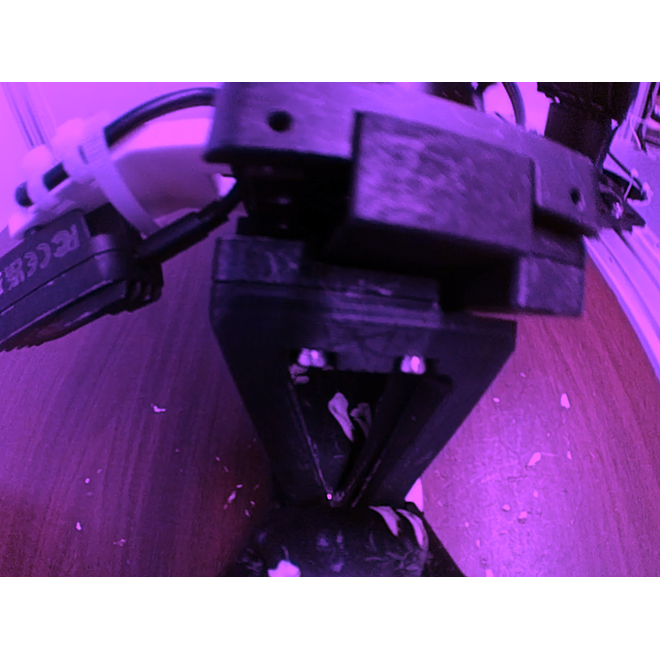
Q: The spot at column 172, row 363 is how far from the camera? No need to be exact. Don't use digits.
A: sixteen centimetres
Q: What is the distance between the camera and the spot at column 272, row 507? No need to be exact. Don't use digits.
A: eleven centimetres
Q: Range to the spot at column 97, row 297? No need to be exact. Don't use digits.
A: seven centimetres
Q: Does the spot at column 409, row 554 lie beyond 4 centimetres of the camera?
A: yes
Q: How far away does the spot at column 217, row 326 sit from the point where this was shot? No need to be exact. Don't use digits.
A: six centimetres
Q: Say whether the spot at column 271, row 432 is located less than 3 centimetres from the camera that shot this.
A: no
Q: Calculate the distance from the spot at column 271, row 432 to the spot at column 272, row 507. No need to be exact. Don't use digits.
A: six centimetres
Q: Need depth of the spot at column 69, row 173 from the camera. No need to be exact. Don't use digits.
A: five centimetres
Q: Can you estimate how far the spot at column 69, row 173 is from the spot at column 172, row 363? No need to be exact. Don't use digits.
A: twelve centimetres
